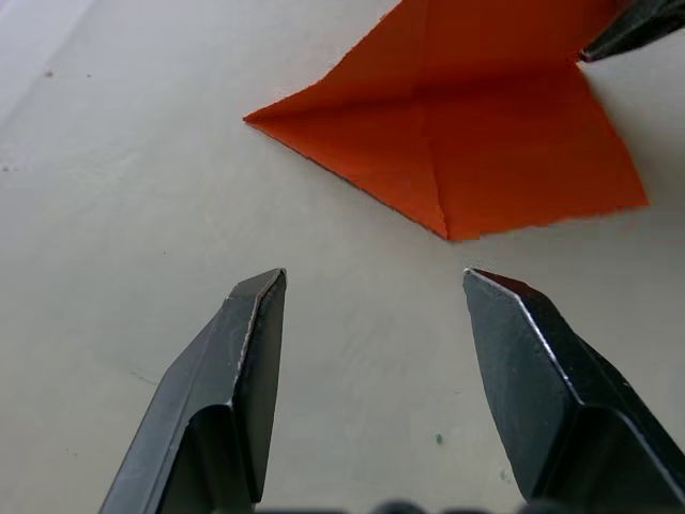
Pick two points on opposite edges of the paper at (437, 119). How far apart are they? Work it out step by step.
Real size ~ 14.5 cm
Edges: (274, 137), (596, 102)
Apparent size = sqrt((596 - 274)**2 + (137 - 102)**2) = 324 px
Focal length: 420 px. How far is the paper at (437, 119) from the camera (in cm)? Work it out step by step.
Distance from the camera = focal length * real size / apparent size = 420 * 14.5 / 324 = 18.8 cm
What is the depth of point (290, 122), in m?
0.199
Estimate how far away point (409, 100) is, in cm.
19.2
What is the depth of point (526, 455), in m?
0.069
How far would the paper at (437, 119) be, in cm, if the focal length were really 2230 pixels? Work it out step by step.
Distance from the camera = focal length * real size / apparent size = 2230 * 14.5 / 324 = 99.8 cm
